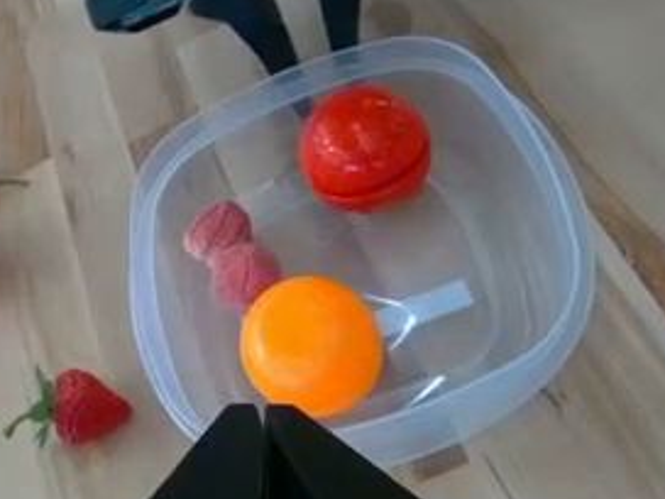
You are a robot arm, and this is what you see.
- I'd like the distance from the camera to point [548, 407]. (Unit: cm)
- 30 centimeters
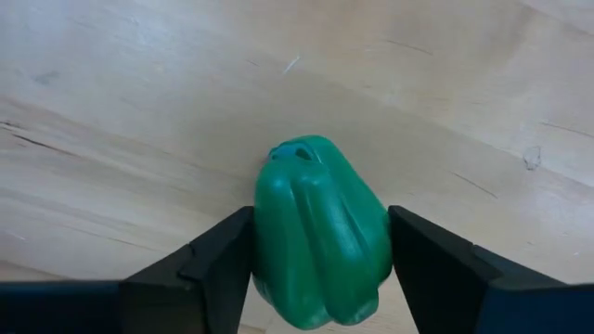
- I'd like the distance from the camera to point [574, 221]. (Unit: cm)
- 12 centimeters
